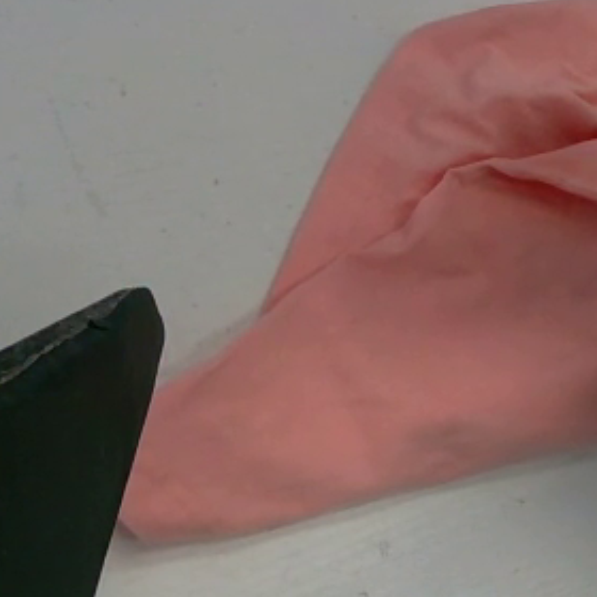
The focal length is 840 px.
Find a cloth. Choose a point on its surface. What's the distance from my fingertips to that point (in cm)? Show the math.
Where the fingertips would meet: pixel (382, 311), depth: about 14.9 cm
Cloth: pixel (529, 171), depth: about 42.4 cm
Forward = object depth - fingertip depth = 42.4 - 14.9 = 27.5 cm
Right of the fingertips: about 6.5 cm
Down from the fingertips: about -4.0 cm
Distance = sqrt(forward^2 + right^2 + down^2) = sqrt(27.5^2 + 6.5^2 + (-4.0)^2) = 28.5 cm
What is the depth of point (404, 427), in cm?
36.2
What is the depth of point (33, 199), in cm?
36.8
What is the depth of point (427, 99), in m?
0.438
